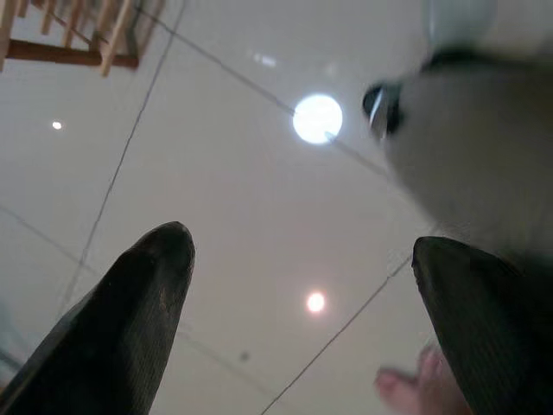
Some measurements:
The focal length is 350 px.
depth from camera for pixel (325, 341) 814 mm
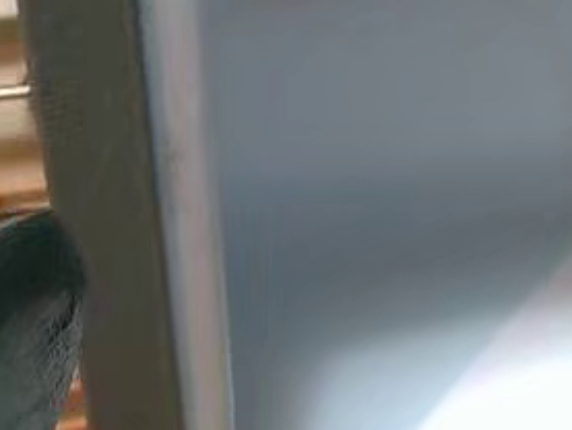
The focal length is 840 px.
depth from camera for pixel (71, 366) 101 mm
